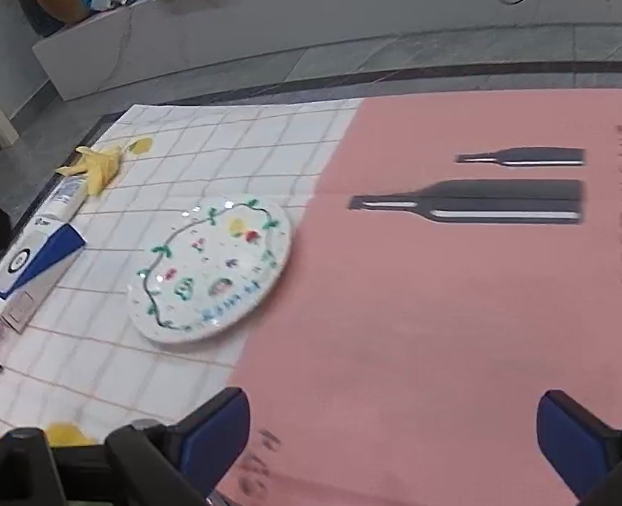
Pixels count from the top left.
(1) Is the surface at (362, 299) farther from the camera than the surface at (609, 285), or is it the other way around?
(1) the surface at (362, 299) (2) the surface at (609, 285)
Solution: 1
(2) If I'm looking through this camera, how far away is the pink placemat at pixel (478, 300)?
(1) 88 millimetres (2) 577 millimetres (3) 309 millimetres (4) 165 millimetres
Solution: 3
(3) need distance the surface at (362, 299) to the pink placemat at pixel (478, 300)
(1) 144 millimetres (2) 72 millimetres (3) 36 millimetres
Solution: 2
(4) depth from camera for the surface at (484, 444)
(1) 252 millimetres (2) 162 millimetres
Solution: 1
